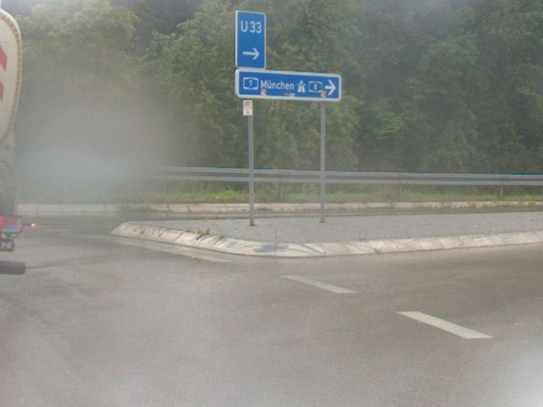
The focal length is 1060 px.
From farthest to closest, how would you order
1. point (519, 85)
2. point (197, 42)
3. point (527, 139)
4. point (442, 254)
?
point (527, 139), point (519, 85), point (197, 42), point (442, 254)

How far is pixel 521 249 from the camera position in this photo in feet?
54.8

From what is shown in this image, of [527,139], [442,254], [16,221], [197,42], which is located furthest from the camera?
[527,139]

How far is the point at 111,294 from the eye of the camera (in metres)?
10.5

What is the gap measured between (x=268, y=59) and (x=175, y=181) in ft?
8.27

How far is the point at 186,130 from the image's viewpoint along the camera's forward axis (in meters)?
17.7

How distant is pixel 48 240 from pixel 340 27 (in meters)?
9.31

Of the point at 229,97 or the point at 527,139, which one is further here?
the point at 527,139

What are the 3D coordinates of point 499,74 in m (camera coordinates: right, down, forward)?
(8.07, -4.33, 36.78)

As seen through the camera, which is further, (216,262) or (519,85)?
(519,85)

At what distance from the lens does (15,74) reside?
10.2 m

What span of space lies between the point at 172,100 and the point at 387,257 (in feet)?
14.6

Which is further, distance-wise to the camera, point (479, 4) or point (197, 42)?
point (479, 4)

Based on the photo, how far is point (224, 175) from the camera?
58.2ft

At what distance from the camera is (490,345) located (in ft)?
27.2

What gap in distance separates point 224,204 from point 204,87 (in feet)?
6.25

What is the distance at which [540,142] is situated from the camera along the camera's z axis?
125ft

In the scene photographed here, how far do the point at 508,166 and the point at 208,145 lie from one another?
68.1ft

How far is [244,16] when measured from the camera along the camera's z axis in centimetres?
1742

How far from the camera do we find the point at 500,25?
119ft

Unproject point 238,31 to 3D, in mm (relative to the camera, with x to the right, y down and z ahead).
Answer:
(-550, -2701, 17298)

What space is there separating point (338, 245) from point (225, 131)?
109 inches

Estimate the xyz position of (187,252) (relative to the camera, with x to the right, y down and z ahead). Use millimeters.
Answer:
(-1371, 762, 17574)
